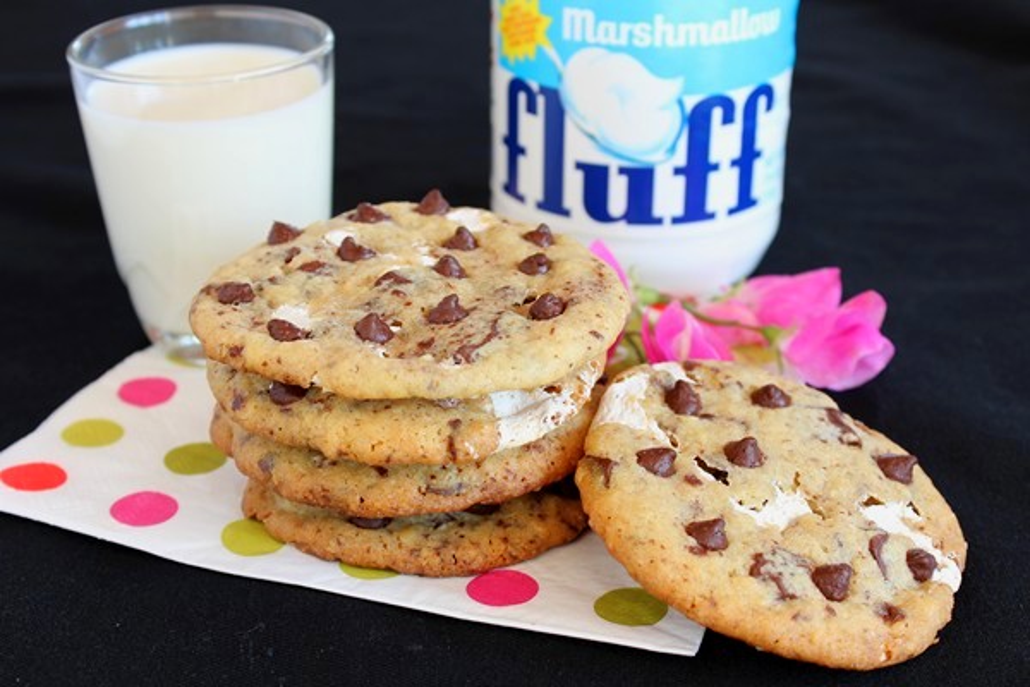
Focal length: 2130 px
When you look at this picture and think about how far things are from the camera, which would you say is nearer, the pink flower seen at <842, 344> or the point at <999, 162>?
the pink flower seen at <842, 344>
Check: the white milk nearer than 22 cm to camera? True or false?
false
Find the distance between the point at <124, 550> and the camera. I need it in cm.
45.6 cm
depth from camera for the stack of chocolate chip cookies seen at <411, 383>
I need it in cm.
41.7 cm
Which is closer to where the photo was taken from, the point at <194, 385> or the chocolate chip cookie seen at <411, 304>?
the chocolate chip cookie seen at <411, 304>
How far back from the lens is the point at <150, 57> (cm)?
54.9 cm
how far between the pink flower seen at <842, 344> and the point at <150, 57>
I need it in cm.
19.2 cm
